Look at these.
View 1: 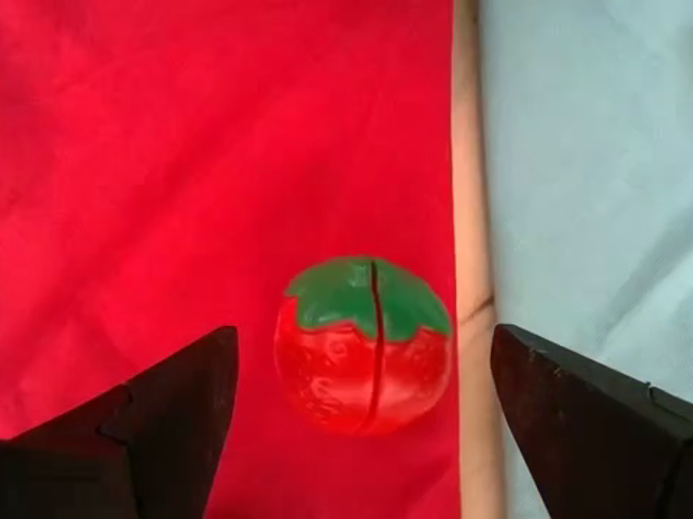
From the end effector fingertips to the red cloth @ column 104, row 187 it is 9 centimetres.
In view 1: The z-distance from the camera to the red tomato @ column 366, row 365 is 10 centimetres.
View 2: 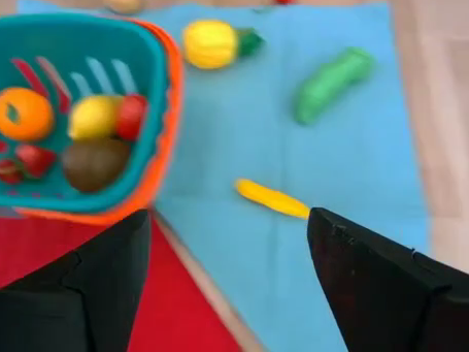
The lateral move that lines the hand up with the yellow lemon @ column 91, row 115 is 10 centimetres to the left.
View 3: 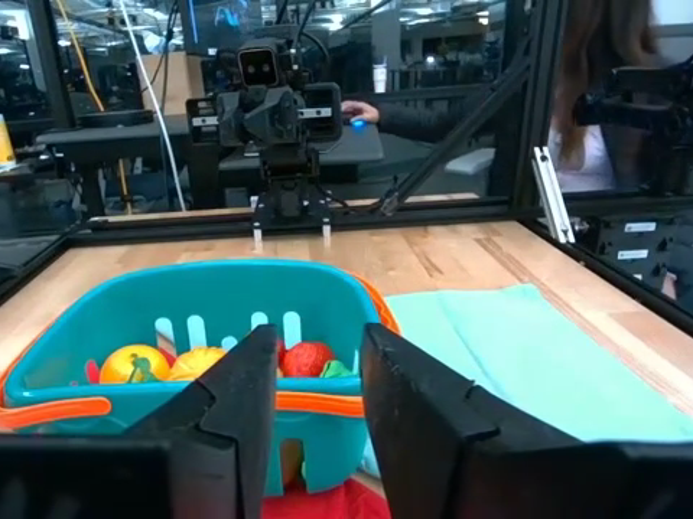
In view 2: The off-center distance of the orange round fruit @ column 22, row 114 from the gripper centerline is 17 centimetres to the left.
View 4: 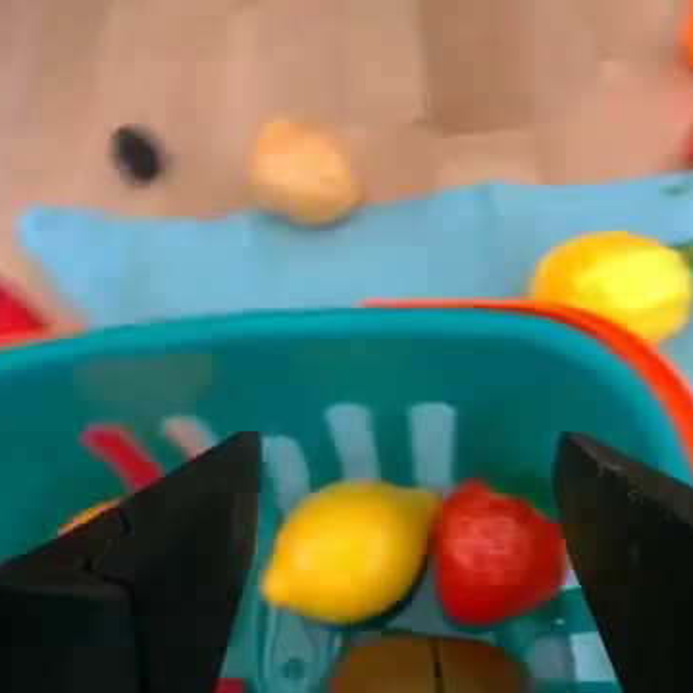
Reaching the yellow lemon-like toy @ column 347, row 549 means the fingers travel 1 centimetre to the left, 7 centimetres down and 6 centimetres forward.
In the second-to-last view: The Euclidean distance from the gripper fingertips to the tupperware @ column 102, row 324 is 29 centimetres.
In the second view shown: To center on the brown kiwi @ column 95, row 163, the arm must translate left.
